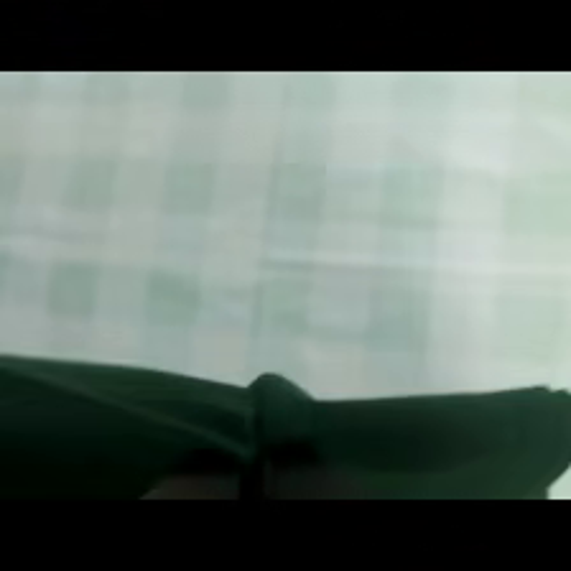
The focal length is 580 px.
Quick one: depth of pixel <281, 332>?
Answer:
Estimated at 41.2 centimetres.
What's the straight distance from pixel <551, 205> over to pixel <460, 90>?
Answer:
9.9 centimetres
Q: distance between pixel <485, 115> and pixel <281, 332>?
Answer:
~20.1 centimetres
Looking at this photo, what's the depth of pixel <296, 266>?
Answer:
Approximately 41.4 centimetres.
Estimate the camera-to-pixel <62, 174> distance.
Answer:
About 46.1 centimetres.
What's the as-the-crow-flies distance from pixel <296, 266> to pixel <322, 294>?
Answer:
About 2.7 centimetres.
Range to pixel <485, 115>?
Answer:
Somewhere near 39.6 centimetres.
